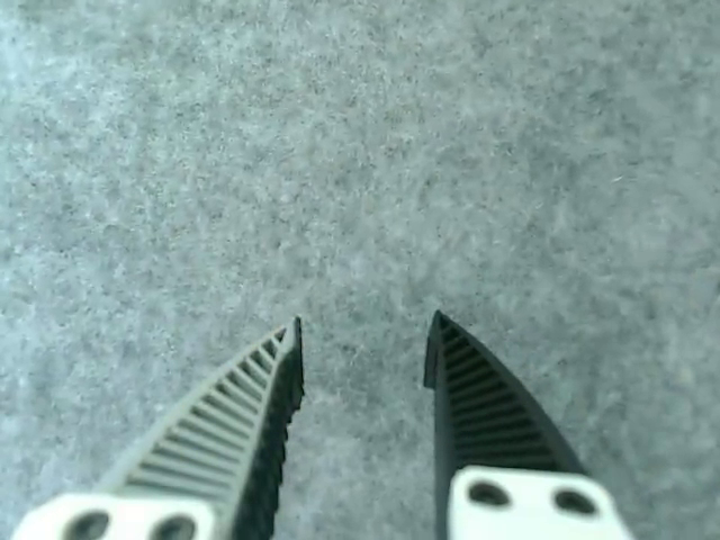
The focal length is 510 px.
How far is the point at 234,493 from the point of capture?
0.251ft

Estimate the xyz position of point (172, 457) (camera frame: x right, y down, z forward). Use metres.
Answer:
(-0.029, 0.031, 0.083)

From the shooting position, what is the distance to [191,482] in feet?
0.258

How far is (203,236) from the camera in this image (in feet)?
0.497

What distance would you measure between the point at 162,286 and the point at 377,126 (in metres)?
0.080

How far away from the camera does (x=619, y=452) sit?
15.0 centimetres

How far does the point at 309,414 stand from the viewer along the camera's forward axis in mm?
148

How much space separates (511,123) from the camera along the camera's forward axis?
161mm

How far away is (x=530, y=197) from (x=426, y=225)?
33 mm

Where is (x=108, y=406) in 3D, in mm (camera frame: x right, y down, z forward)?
(-69, 41, 147)

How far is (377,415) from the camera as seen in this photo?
0.486 ft

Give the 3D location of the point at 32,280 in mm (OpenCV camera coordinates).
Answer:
(-92, 5, 150)

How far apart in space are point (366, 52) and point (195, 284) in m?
0.088

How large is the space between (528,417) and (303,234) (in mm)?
84

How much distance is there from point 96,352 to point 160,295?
0.080ft

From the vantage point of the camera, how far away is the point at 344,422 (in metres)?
0.148

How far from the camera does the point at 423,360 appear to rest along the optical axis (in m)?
0.150

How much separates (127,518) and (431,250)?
0.107 meters
